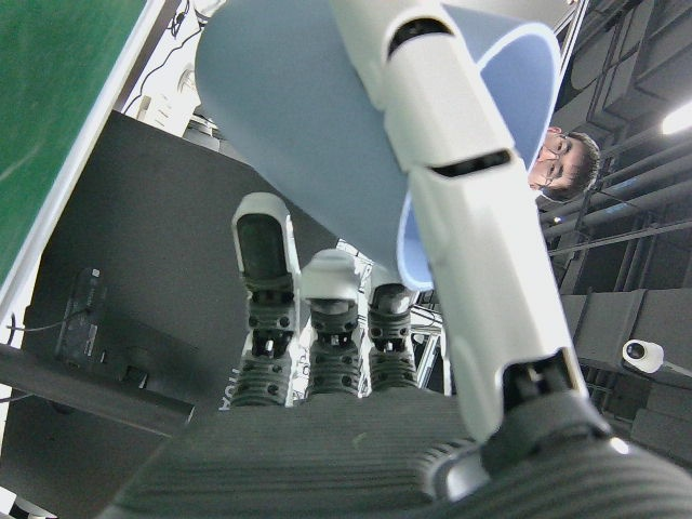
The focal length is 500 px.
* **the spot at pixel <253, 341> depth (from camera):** 0.200 m
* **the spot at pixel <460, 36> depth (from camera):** 0.094 m
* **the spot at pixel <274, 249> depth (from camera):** 0.191 m
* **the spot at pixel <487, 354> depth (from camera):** 0.080 m
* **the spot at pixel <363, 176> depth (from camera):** 0.136 m
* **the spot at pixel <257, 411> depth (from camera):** 0.113 m
